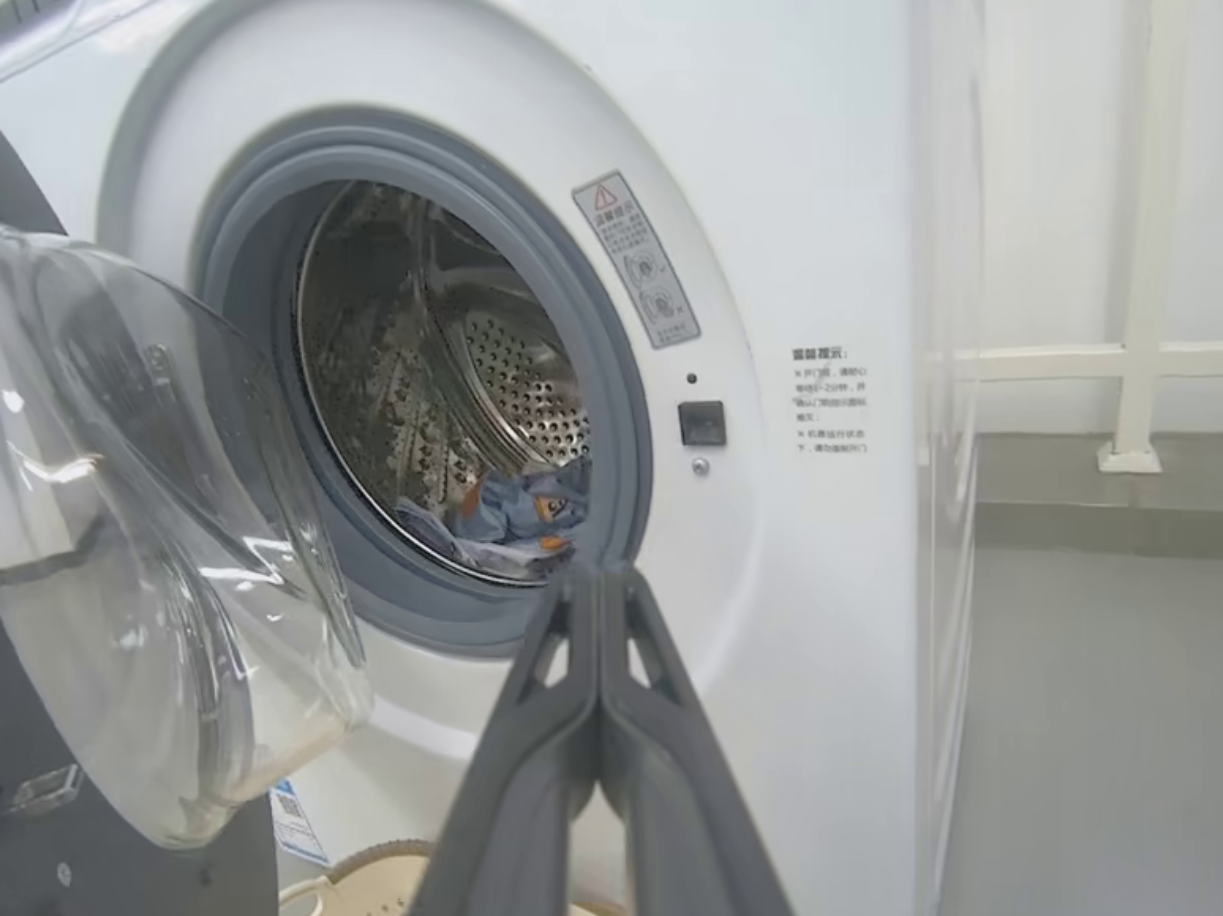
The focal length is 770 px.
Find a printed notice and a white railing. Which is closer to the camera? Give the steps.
Printed notice: at (831, 378), depth: about 32.5 cm
White railing: at (1140, 359), depth: about 108.6 cm
Depths: 32.5 < 108.6
Closer: printed notice
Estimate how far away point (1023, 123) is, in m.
1.085
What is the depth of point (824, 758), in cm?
41.2
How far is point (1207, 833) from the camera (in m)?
0.648
